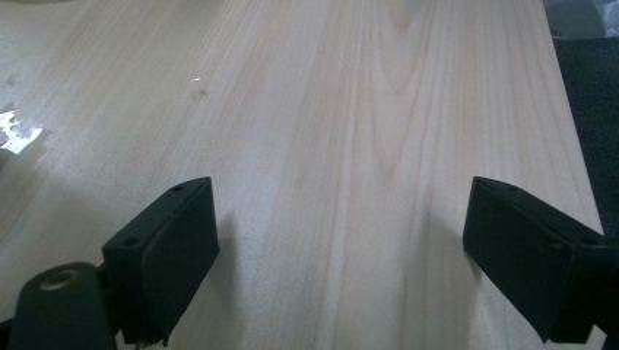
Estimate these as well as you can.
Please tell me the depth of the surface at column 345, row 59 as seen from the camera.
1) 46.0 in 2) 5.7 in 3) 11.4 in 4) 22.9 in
2
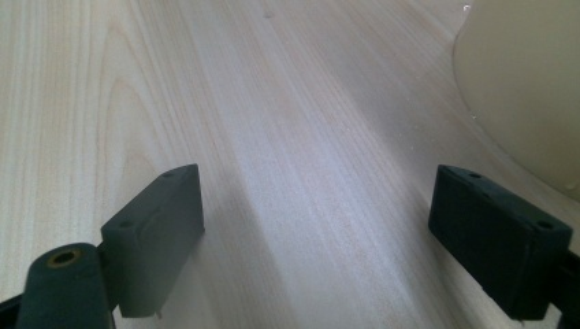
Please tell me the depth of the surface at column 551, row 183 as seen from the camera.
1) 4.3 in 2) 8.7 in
1
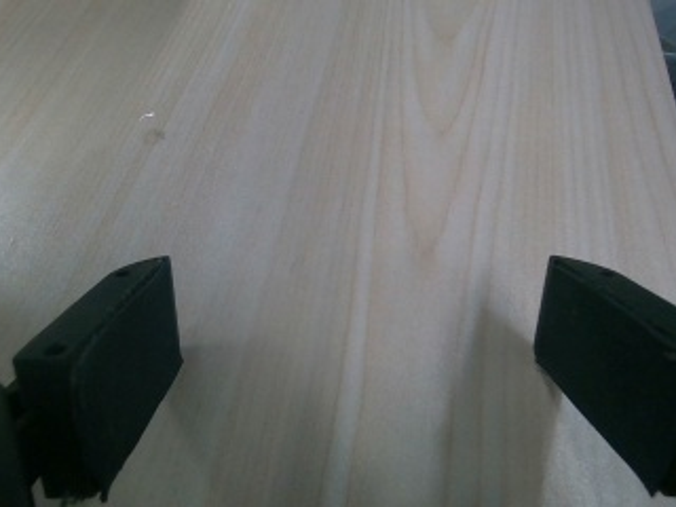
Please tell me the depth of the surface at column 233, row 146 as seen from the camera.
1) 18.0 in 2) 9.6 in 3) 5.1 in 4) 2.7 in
3
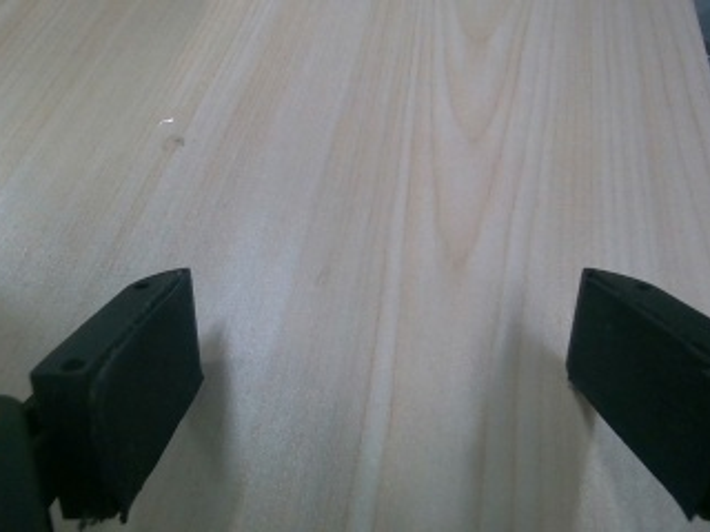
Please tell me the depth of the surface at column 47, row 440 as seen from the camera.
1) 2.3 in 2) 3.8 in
1
